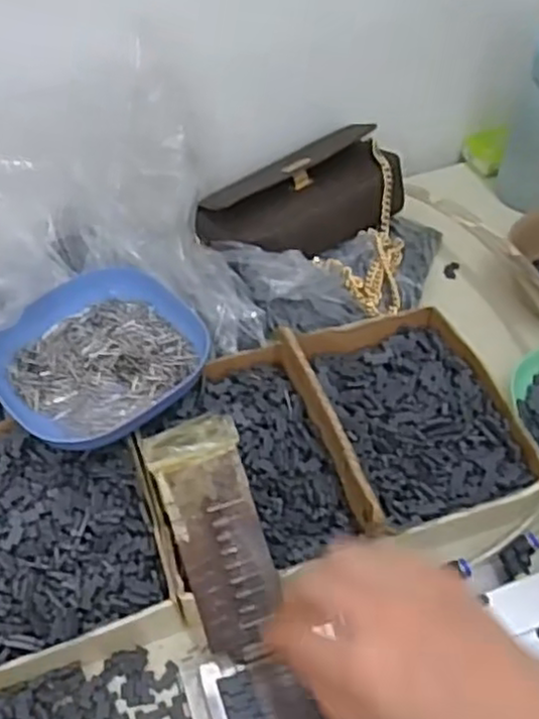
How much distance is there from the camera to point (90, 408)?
0.488 meters

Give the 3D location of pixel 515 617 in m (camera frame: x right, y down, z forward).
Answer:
(0.136, 0.143, 0.404)

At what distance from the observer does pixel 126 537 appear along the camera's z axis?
0.439 m

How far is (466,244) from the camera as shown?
2.092ft

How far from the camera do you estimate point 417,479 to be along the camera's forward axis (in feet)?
1.546

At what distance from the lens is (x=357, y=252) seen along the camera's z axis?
0.595 m

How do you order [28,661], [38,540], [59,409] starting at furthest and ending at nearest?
1. [59,409]
2. [38,540]
3. [28,661]

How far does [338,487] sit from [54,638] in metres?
0.191

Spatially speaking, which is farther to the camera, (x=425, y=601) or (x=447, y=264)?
(x=447, y=264)

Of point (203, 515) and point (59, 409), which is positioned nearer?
point (203, 515)

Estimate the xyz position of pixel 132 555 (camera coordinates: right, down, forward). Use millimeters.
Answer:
(-84, 119, 433)

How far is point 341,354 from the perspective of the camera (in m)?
0.540

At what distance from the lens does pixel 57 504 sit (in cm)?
44.7

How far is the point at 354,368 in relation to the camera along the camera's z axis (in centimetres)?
53.7

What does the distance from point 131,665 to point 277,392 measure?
0.198m

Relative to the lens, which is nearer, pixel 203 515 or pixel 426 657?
pixel 426 657

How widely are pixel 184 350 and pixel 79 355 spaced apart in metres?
0.076

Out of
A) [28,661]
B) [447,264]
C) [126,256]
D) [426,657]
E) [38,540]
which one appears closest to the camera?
[426,657]

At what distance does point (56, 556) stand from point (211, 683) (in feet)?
0.392

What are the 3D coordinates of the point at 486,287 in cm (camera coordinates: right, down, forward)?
(18.3, -6.1, 61.9)

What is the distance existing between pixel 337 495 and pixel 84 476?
165 mm

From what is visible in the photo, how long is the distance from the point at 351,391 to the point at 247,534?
15.1 centimetres

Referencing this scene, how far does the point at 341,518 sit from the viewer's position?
447 mm
